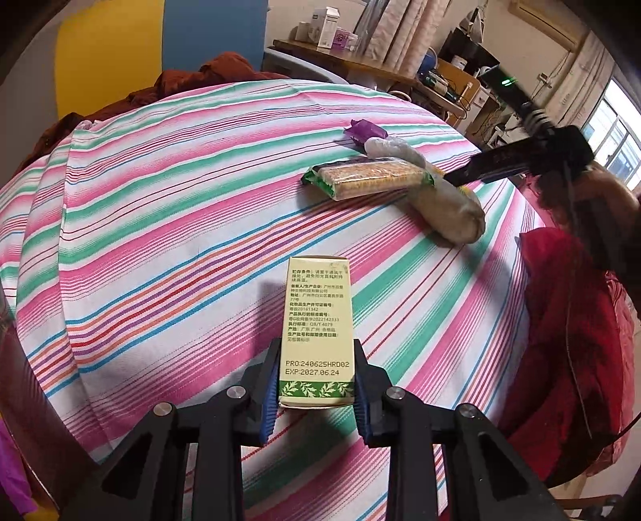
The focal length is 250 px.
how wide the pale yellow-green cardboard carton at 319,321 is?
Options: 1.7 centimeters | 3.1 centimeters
3.1 centimeters
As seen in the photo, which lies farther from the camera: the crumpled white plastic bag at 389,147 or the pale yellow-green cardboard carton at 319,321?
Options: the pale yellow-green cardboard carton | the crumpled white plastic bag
the crumpled white plastic bag
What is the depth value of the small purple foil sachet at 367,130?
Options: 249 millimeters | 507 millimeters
249 millimeters
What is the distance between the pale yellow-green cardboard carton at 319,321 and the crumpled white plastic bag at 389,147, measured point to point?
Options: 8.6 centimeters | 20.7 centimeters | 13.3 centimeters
20.7 centimeters
